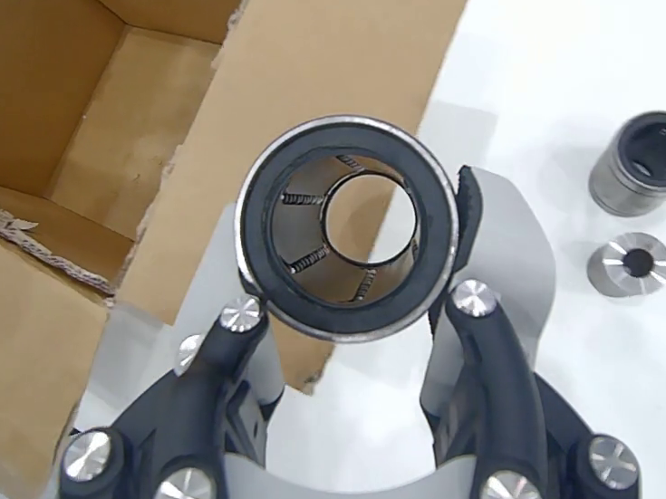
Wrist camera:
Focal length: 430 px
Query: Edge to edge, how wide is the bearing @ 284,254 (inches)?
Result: 2.0
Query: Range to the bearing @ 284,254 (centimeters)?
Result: 10.5
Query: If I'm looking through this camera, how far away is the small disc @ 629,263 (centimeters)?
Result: 25.8
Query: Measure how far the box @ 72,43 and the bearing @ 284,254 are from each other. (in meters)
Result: 0.477
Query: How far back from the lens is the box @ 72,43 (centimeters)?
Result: 44.0
